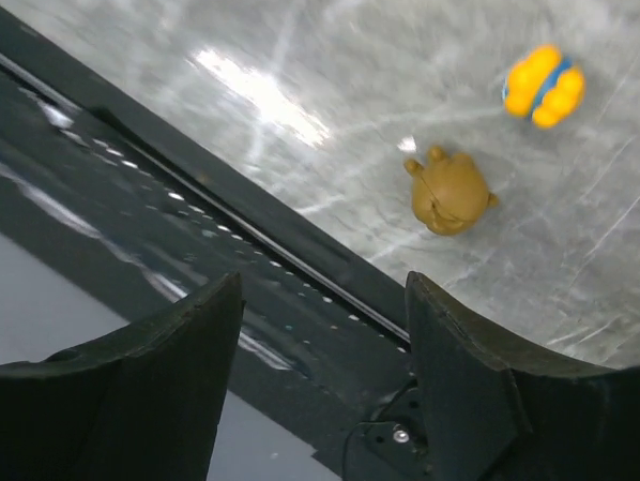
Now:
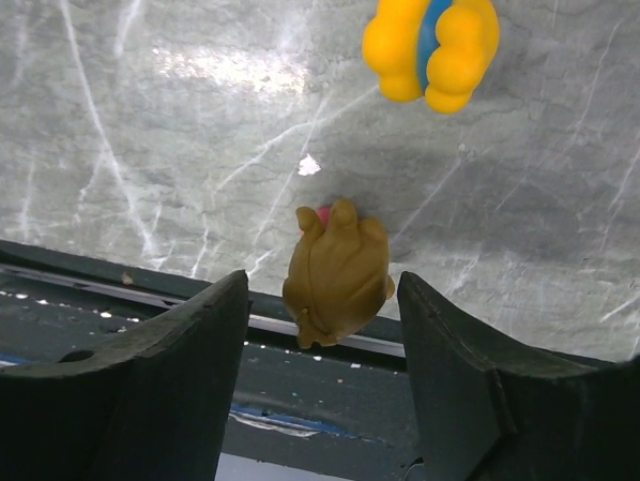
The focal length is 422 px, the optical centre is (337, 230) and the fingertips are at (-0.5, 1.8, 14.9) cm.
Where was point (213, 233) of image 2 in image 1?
[309, 163]
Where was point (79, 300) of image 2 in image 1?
[159, 175]
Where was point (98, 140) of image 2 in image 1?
[272, 63]
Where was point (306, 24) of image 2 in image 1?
[457, 54]
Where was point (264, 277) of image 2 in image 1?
[326, 215]
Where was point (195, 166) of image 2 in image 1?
[328, 111]
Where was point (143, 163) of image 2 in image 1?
[294, 93]
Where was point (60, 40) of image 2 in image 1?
out of view
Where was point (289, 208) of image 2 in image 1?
[377, 168]
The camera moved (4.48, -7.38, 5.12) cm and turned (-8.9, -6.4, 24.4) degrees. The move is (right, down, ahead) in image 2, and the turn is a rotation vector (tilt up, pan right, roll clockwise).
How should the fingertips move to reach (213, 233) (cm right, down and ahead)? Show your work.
Same point in image 1: (309, 163)
Lens distortion: small
Without the rotation = (309, 163) rotated by (8.9, 6.4, -24.4) degrees = (315, 104)
Shift in y = 104 - 233 = -129 px
Pixels from centre = 104 - 230 = -126 px
Depth = (focal length * move down - pixels from centre * move ahead) / shift = (422 * (-7.38) - (-126) * 5.12) / (-129) = (-3114.36 - (-645.12)) / (-129) = -2469.24 / (-129) = 19.1 cm
Right of the camera = (x - centre x) * depth / focal length = (213 - 337) * 19.1 / 422 = -5.6 cm
Down from the camera = (y - centre y) * depth / focal length = (233 - 230) * 19.1 / 422 = 0.1 cm
From the fingertips = (right, down, depth) - fingertips = (-5.6, 0.1, 19.1) - (-0.5, 1.8, 14.9) = (-5.1, -1.7, 4.2) cm
Between the fingers? no
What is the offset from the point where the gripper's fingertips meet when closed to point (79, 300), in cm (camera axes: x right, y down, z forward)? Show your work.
Same point in image 1: (159, 175)
Lens distortion: small
Without the rotation = (159, 175) rotated by (8.9, 6.4, -24.4) degrees = (188, 180)
Shift in y = 180 - 300 = -120 px
Pixels from centre = 180 - 230 = -50 px
Depth = (focal length * move down - pixels from centre * move ahead) / shift = (422 * (-7.38) - (-50) * 5.12) / (-120) = (-3114.36 - (-256)) / (-120) = -2858.36 / (-120) = 23.8 cm
Right of the camera ≈ -14.7 cm
Down from the camera ≈ 4.0 cm
From the fingertips = (right, down, depth) - fingertips = (-14.7, 4.0, 23.8) - (-0.5, 1.8, 14.9) = (-14.2, 2.2, 8.9) cm
Between the fingers? no
